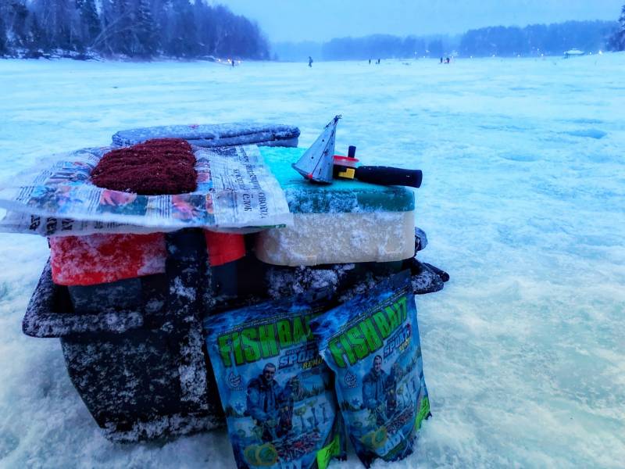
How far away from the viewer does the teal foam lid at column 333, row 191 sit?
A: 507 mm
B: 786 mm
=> B: 786 mm
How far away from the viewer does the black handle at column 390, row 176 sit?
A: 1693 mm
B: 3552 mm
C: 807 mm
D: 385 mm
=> C: 807 mm
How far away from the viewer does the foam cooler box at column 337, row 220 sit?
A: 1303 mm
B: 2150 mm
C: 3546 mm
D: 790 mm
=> D: 790 mm
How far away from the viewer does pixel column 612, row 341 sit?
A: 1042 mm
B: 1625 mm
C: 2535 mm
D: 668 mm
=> A: 1042 mm
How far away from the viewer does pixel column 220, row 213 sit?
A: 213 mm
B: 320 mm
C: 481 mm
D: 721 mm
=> D: 721 mm
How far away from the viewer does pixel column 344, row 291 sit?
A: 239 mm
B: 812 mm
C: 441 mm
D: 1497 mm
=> B: 812 mm
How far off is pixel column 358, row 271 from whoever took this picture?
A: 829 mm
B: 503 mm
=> A: 829 mm
